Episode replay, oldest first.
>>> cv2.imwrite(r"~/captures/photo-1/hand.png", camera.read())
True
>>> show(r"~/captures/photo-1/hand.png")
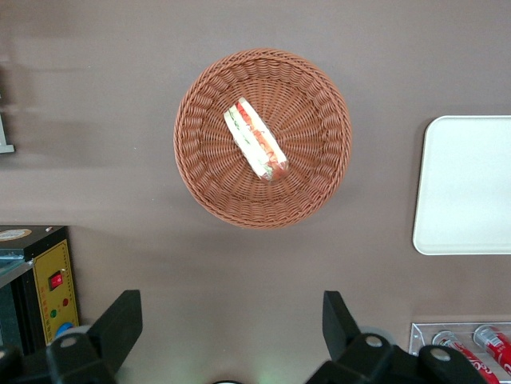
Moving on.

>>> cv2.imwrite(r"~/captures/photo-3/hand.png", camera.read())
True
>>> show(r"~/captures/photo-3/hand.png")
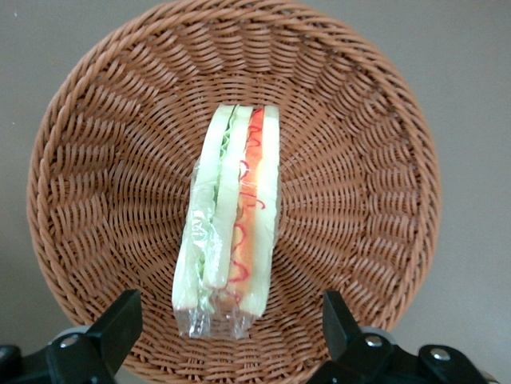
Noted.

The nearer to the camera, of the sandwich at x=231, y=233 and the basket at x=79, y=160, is the sandwich.
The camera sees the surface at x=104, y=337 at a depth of 11.3cm.
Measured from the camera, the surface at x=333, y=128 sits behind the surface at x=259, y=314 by 9.5cm.
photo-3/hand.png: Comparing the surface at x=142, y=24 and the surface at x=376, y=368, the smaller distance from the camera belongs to the surface at x=376, y=368.
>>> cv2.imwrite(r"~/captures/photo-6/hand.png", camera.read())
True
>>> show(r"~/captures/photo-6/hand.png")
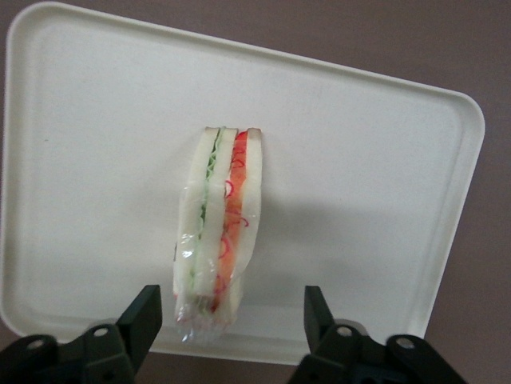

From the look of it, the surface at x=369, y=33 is 24.7cm from the camera.
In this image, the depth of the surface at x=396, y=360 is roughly 9.5cm.
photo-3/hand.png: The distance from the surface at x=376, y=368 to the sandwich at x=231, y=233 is 9.5cm.
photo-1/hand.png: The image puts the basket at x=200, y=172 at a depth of 54.6cm.
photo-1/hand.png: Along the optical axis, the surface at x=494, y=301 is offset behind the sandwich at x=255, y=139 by 17.4cm.
